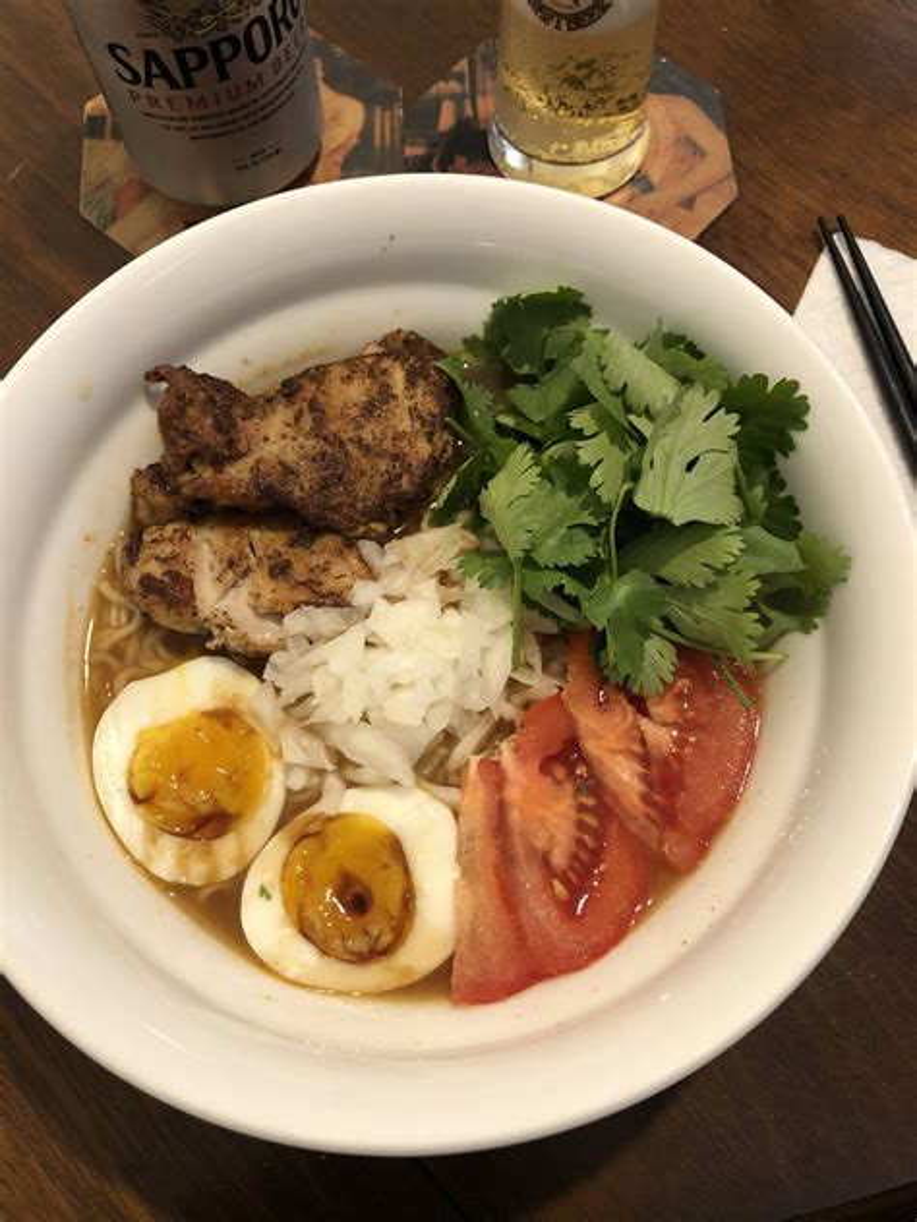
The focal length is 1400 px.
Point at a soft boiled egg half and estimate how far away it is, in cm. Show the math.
Pixel: (190, 772)
Edges: (178, 666), (202, 886)
Size in the image = √((202 − 178)² + (886 − 666)²) = 221 px
Physical size ≈ 5.1 cm
Distance = focal length × physical size ÷ size in the image = 1400 × 5.1 ÷ 221 = 32.3 cm
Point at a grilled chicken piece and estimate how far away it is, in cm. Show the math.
Pixel: (312, 439)
Edges: (165, 451), (447, 428)
Size in the image = √((447 − 165)² + (451 − 428)²) = 283 px
Physical size ≈ 6.7 cm
Distance = focal length × physical size ÷ size in the image = 1400 × 6.7 ÷ 283 = 33.1 cm
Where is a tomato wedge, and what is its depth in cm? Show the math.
Pixel: (538, 863)
Edges: (523, 987), (558, 697)
Size in the image = √((558 − 523)² + (987 − 697)²) = 292 px
Physical size ≈ 6.5 cm
Distance = focal length × physical size ÷ size in the image = 1400 × 6.5 ÷ 292 = 31.2 cm
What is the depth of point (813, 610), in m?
0.305
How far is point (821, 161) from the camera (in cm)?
38.8
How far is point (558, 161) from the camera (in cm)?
37.7
